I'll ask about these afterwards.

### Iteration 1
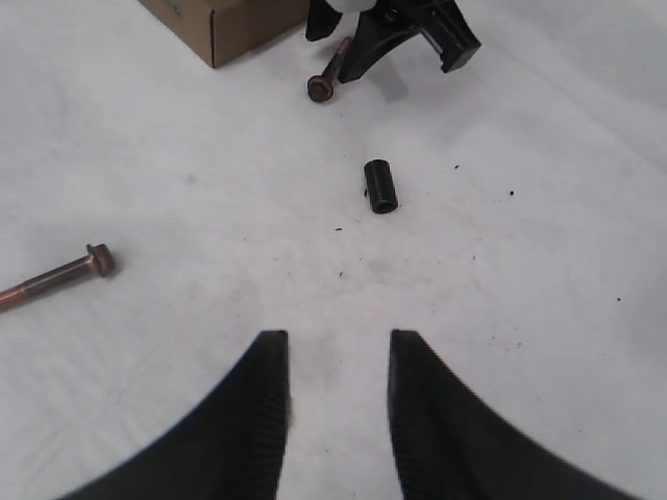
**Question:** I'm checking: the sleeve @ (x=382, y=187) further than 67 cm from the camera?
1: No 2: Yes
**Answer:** 1

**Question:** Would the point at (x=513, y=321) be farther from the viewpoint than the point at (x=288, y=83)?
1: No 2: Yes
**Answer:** 1

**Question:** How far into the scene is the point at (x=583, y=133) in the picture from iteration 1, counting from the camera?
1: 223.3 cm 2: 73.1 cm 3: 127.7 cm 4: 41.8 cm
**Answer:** 4

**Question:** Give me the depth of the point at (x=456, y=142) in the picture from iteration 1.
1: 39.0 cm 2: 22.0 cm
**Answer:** 1


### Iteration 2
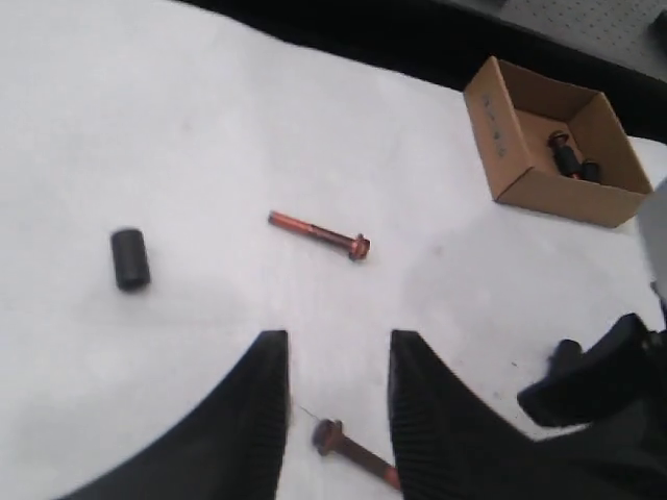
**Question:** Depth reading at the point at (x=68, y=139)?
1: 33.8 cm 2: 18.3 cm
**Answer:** 1

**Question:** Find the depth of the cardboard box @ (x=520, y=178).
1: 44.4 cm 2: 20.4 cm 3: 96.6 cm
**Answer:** 1

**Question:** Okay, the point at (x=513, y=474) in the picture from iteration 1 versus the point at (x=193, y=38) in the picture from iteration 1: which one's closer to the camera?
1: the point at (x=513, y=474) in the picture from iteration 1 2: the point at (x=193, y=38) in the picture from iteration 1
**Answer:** 1

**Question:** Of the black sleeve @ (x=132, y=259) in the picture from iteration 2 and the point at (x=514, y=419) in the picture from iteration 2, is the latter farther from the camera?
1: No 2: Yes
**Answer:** 2

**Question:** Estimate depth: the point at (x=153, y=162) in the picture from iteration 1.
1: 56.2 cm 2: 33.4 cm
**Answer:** 2

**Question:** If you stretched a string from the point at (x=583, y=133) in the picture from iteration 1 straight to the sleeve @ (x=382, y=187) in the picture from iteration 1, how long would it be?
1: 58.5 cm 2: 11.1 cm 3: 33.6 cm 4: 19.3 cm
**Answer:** 4

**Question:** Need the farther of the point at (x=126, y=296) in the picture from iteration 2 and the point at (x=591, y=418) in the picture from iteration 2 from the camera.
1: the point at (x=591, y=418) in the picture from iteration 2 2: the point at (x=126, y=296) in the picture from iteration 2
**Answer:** 2

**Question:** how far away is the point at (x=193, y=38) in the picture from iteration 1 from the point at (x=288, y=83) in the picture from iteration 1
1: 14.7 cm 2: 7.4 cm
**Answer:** 2

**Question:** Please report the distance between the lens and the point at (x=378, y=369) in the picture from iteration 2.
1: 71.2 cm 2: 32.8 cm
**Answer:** 2

